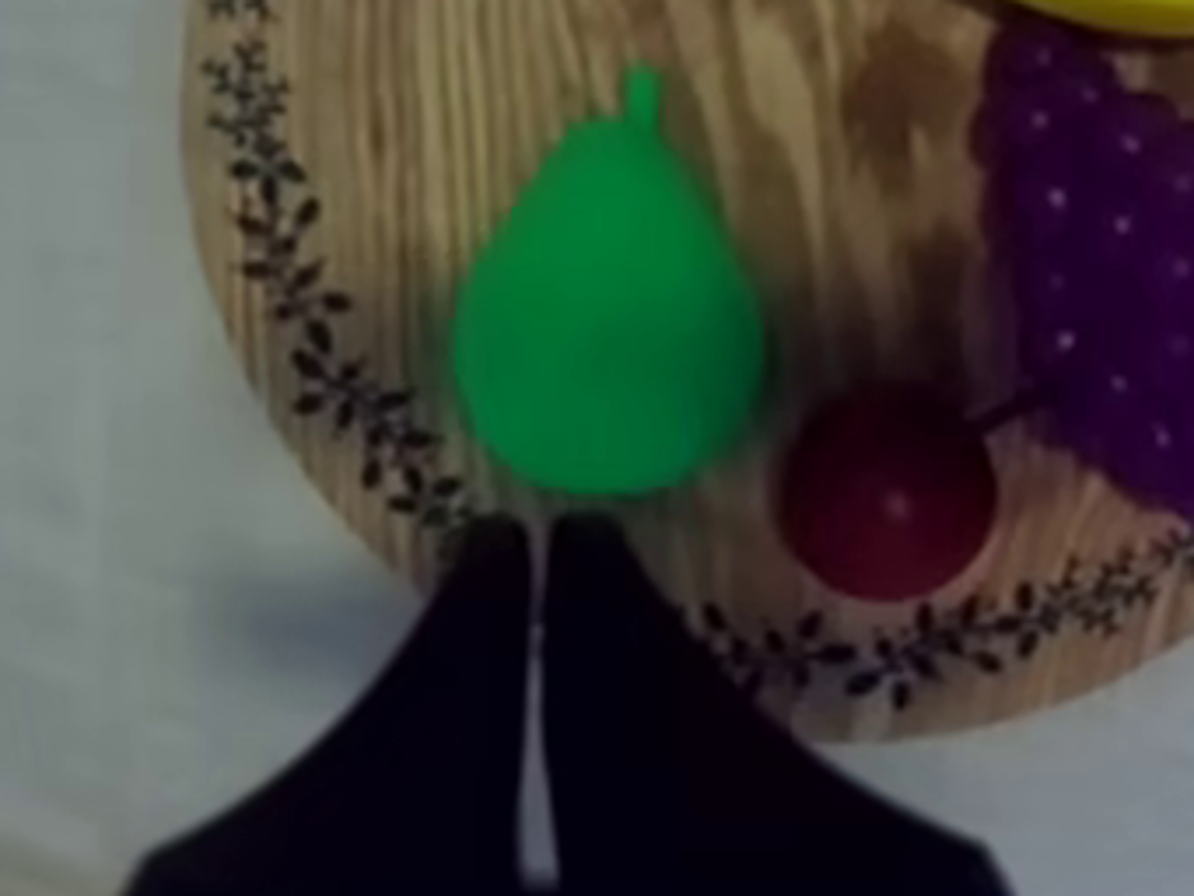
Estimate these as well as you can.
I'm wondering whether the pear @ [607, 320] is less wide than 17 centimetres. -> Yes.
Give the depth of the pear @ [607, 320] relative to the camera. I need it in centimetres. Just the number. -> 28.5
